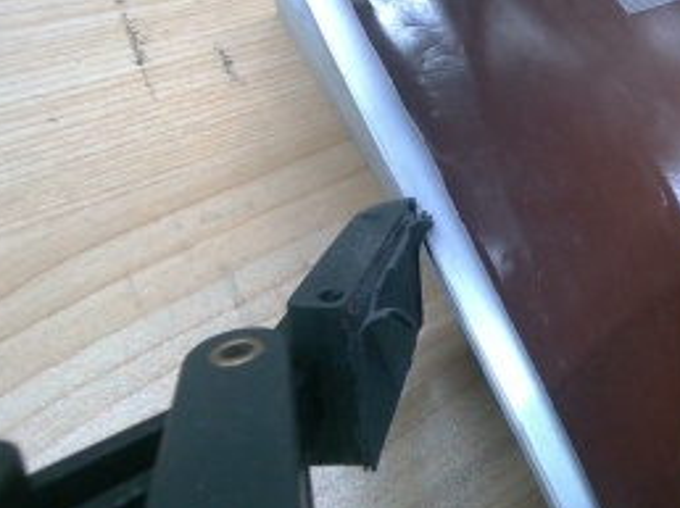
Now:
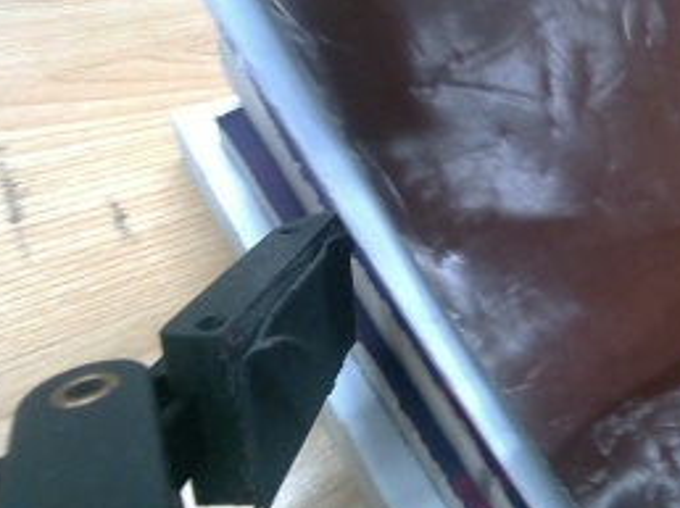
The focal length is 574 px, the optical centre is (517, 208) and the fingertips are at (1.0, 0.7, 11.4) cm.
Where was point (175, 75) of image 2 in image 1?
out of view
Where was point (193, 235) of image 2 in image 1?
[291, 80]
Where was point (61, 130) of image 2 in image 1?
out of view
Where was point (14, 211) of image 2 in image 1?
[138, 55]
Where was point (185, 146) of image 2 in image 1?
out of view
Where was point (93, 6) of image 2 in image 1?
out of view
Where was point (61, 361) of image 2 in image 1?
[189, 181]
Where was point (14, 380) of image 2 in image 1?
[153, 193]
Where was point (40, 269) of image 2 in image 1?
[165, 104]
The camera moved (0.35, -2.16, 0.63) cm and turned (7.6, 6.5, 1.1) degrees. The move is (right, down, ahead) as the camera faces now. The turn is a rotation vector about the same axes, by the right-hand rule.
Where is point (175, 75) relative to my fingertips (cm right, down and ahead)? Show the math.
Match in image 1: out of view, so can't triangulate
Estimated depth ≈ 19.1 cm
Right of the camera = (x - centre x) × depth / focal length = (175 - 517) × 19.1 / 574 = -11.4 cm
Down from the camera = (y - centre y) × depth / focal length = (75 - 208) × 19.1 / 574 = -4.4 cm
Offset = (right, down, depth) - fingertips = (-11.4, -4.4, 19.1) - (1.0, 0.7, 11.4) = (-12.4, -5.1, 7.7) cm
Would the fingertips close on that exact spot? no
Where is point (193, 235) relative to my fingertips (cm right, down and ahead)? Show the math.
Match in image 1: (291, 80)
Lens distortion: small
Corrected for the turn = (291, 80) rotated by (-7.6, -6.5, -1.1) degrees = (216, 159)
Parallax in y = 159 - 235 = -76 px
Pixels from centre = 159 - 208 = -49 px
Depth = (focal length × move down - pixels from centre × move ahead) / parallax = (574 × (-2.16) - (-49) × 0.63) / (-76) = (-1239.84 - (-30.87)) / (-76) = -1208.97 / (-76) = 15.9 cm
Right of the camera = (x - centre x) × depth / focal length = (193 - 517) × 15.9 / 574 = -9.0 cm
Down from the camera = (y - centre y) × depth / focal length = (235 - 208) × 15.9 / 574 = 0.7 cm
Offset = (right, down, depth) - fingertips = (-9.0, 0.7, 15.9) - (1.0, 0.7, 11.4) = (-10.0, 0.0, 4.5) cm
Would the fingertips close on that exact spot? no
